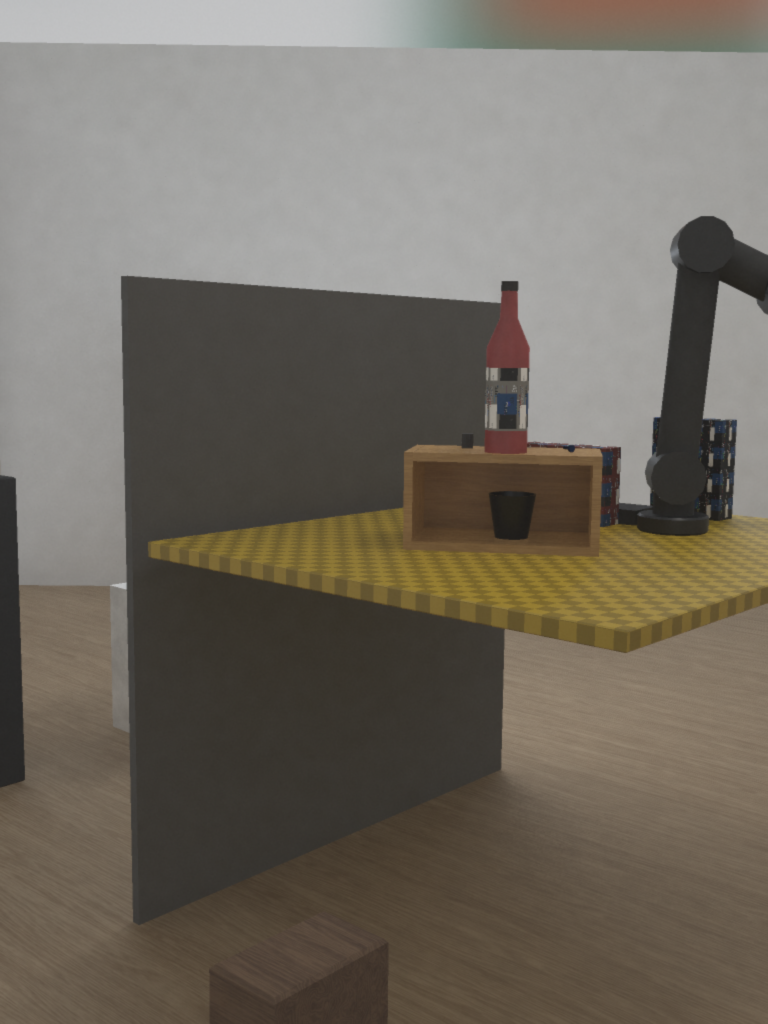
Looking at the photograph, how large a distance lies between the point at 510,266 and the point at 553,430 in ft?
2.603

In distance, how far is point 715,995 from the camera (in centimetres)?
201.2

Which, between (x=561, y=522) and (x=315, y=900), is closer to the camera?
(x=561, y=522)

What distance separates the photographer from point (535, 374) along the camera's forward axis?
17.810ft

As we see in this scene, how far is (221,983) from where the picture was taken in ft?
3.472

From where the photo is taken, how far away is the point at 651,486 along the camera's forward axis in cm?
228.8

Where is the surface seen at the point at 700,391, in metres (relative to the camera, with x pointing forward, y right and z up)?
(2.256, 0.620, 0.236)

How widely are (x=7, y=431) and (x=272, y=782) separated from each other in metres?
3.481

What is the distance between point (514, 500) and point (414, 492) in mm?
180

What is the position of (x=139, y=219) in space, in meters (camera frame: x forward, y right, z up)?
(5.319, -1.130, 1.351)

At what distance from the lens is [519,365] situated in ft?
6.597

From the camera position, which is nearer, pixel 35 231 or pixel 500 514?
pixel 500 514

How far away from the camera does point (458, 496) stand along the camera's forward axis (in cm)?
221.6

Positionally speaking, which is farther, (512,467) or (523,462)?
(512,467)

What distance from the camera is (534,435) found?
5.466 metres

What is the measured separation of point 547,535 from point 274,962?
3.961ft

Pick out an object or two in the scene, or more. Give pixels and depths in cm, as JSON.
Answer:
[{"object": "bottle", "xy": [507, 380], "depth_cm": 201.0}]

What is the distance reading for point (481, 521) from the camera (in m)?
2.215
